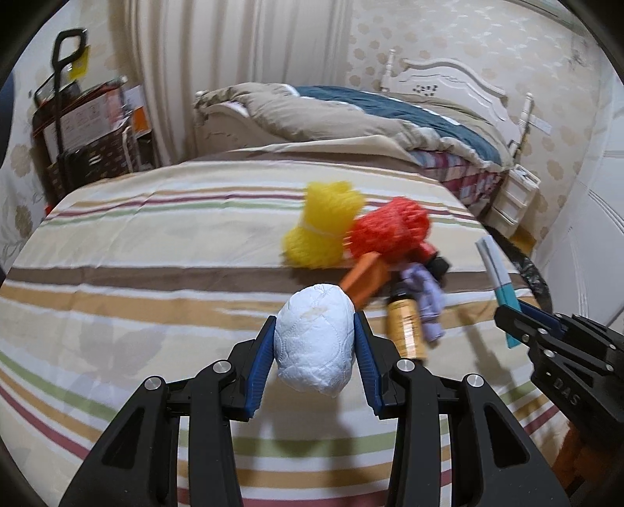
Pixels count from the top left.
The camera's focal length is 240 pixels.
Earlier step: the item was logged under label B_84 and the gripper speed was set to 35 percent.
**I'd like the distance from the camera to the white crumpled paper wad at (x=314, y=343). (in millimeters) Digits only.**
94

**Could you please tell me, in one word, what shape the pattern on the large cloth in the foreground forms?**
Stripes

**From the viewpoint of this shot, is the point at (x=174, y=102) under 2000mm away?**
yes

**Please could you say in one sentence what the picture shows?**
The picture shows a robotic gripper around a white object above a striped cloth in a bedroom, with several colourful items nearby.

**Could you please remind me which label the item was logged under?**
The item was logged under label B_84.

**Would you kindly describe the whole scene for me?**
A black gripper with blue pads is over a surface covered with a striped cloth, with a white rounded object between its fingers. Behind it is a small group of colourful items, including yellow and red netted bundles, an orange object and a small bottle with a dark cap. In the background there is a bed with a white headboard, a curtain and patterned wallpaper.

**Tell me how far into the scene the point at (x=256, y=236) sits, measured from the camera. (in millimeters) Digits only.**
231

